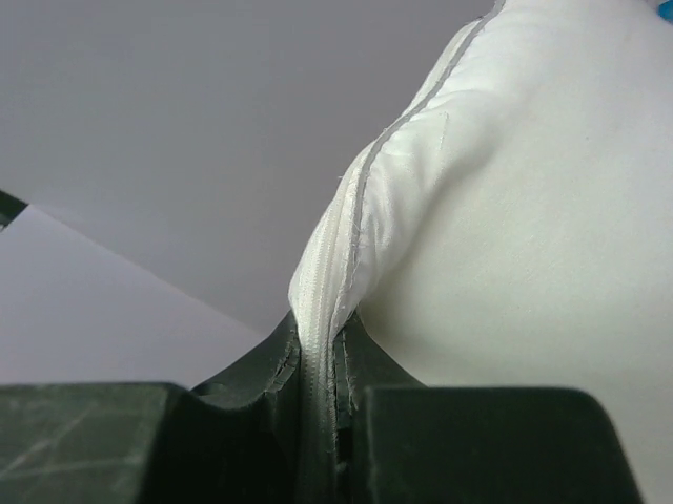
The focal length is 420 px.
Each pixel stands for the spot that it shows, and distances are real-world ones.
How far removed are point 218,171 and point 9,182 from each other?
0.494m

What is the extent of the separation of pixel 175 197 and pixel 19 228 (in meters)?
0.378

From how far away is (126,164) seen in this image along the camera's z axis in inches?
25.29

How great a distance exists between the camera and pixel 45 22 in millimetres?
460

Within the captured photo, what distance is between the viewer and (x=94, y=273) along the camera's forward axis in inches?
33.61

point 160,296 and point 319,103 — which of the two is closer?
point 319,103

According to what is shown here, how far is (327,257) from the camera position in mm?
113

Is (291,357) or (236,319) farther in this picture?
(236,319)

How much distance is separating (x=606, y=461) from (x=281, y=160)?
571 mm

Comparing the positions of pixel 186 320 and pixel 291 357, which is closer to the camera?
pixel 291 357

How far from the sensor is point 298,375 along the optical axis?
0.081 metres

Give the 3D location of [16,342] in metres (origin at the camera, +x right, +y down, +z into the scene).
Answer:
(-0.594, 0.162, 0.757)

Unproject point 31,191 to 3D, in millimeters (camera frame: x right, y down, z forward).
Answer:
(-598, -123, 798)

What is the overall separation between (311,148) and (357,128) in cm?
7.2

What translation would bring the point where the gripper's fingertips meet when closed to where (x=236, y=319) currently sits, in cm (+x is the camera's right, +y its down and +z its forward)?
(-24.2, 13.7, 85.3)

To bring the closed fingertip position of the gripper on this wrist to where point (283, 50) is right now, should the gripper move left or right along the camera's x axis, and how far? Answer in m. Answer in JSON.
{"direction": "left", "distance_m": 0.053}

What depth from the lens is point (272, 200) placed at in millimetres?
647

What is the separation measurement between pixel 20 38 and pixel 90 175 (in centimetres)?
23.7

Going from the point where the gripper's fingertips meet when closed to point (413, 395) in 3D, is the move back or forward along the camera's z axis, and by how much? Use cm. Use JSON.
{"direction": "back", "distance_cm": 11.5}

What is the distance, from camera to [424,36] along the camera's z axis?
0.392 m

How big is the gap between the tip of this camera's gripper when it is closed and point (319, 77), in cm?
37.1

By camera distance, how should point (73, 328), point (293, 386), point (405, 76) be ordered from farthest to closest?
point (73, 328), point (405, 76), point (293, 386)

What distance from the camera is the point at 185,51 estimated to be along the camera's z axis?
0.460m

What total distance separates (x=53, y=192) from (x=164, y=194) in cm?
25.7

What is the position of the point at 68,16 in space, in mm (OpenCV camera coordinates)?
(-294, -261, 448)

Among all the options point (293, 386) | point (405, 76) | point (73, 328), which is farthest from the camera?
point (73, 328)

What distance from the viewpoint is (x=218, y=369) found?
37.34 inches
